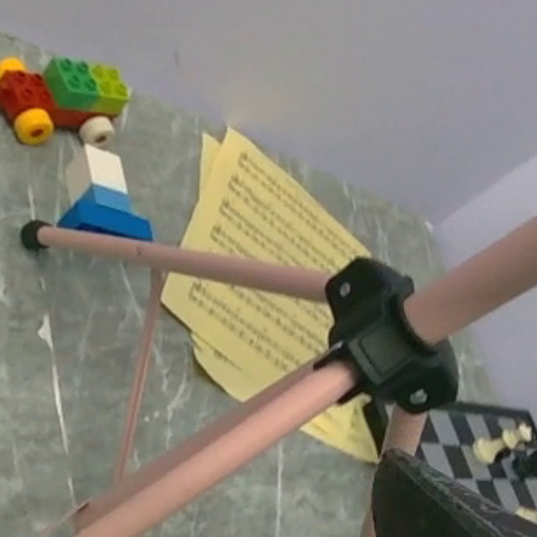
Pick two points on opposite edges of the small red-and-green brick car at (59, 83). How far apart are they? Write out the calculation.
True span ≈ 5.0 cm
Opposite edges: (58, 127), (60, 59)
Apparent span = √((60 - 58)² + (127 - 59)²) = 68 px
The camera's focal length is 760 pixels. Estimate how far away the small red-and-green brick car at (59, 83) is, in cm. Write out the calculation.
Depth = focal length · true span / apparent span = 760 · 5.0 / 68 = 55.9 cm
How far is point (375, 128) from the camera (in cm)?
82.6
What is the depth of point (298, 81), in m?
0.742
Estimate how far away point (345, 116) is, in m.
0.799
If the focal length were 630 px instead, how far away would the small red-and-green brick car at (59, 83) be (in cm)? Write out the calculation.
Depth = focal length · true span / apparent span = 630 · 5.0 / 68 = 46.3 cm
